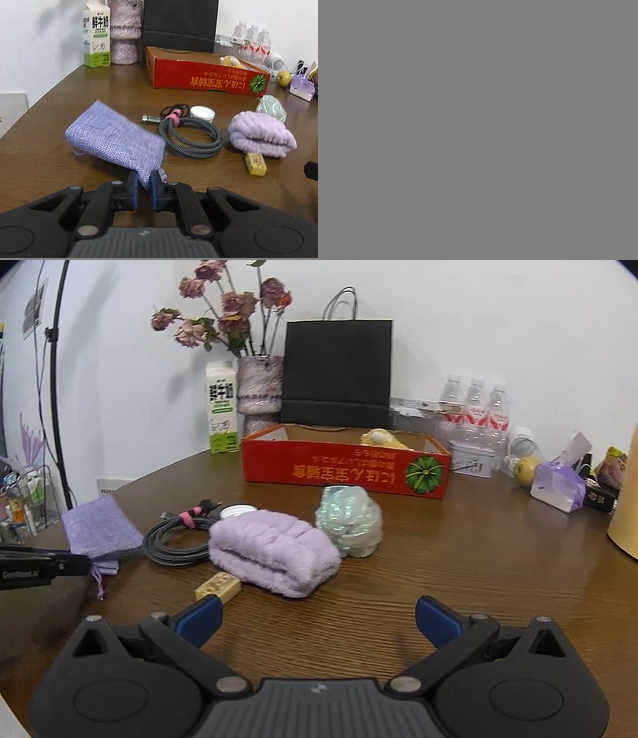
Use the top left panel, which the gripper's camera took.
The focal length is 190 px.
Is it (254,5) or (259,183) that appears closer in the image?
(259,183)

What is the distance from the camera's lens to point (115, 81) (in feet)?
1.570

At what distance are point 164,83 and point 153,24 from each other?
295 mm

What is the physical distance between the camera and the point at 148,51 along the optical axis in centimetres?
52.5

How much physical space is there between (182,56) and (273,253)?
662 millimetres

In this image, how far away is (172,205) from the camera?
0.098 meters

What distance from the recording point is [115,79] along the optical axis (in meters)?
0.496

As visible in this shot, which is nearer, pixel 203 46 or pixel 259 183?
pixel 259 183

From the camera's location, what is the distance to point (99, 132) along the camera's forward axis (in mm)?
176

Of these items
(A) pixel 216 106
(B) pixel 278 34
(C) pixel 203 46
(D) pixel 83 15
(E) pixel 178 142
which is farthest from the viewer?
(B) pixel 278 34

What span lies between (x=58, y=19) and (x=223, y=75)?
2.271 ft

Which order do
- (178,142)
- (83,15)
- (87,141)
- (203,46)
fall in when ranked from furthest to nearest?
(203,46) → (83,15) → (178,142) → (87,141)

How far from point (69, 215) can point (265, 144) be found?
246 millimetres

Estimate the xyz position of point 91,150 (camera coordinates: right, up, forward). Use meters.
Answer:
(-0.061, -0.019, 0.166)

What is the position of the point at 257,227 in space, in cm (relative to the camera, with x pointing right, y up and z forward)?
(3.7, -3.6, 5.7)

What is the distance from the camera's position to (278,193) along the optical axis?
18.8 cm

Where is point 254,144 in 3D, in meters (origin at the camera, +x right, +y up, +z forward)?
(0.128, -0.021, 0.236)

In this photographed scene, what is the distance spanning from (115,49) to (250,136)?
1.853ft

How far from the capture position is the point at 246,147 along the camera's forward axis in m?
0.236

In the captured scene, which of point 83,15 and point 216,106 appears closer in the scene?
point 216,106

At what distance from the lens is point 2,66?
692 millimetres

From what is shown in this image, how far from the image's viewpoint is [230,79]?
460 millimetres

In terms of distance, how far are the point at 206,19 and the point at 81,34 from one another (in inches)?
19.69
